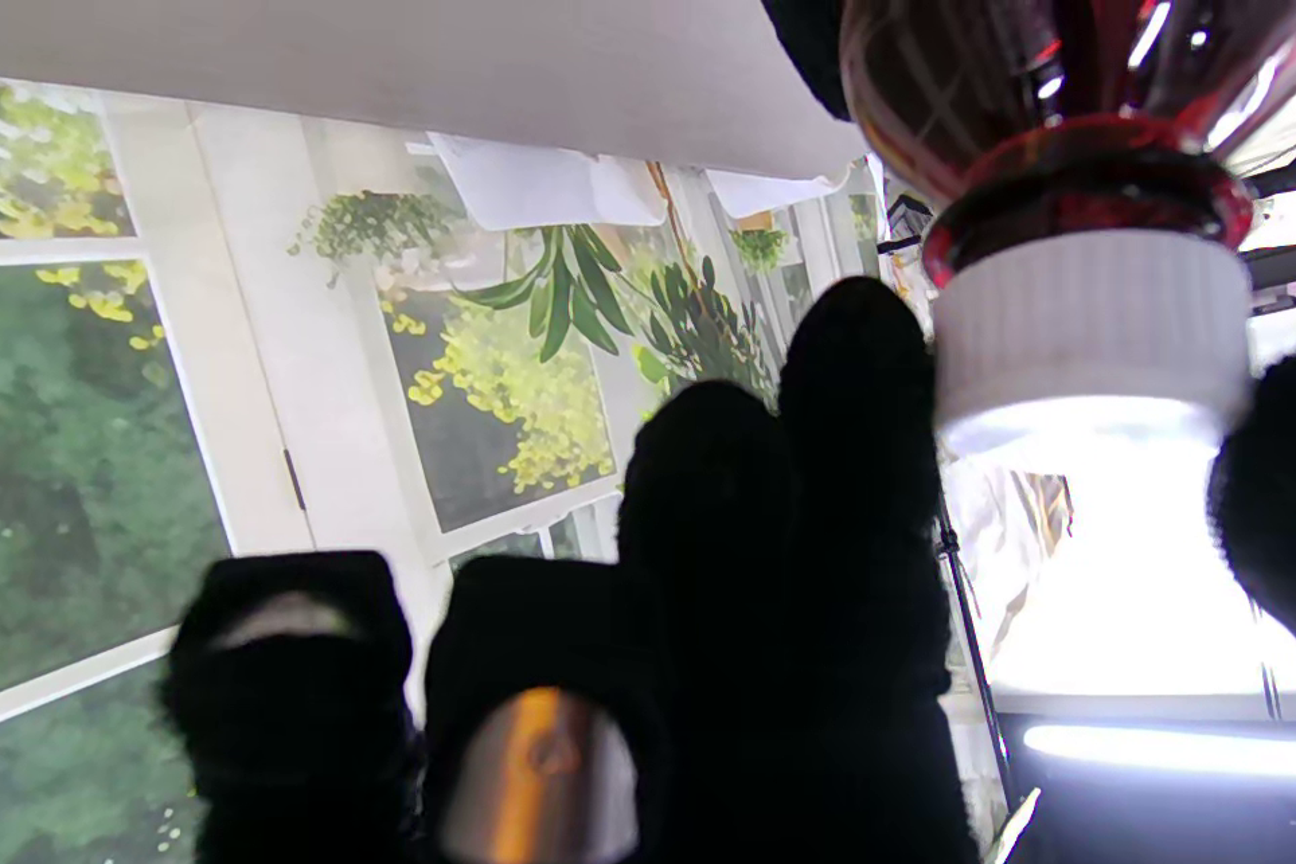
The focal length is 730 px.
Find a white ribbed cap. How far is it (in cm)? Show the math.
Pixel: (1090, 327)
Opposite edges: (1088, 232), (1099, 460)
Apparent span = √((1099 - 1088)² + (460 - 232)²) = 228 px
Real span ≈ 2.9 cm
Depth = focal length · real span / apparent span = 730 · 2.9 / 228 = 9.3 cm
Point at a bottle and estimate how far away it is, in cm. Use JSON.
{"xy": [1056, 112], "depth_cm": 9.6}
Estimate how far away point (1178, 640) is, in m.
2.917
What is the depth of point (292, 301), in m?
0.455
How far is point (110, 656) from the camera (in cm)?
37.0
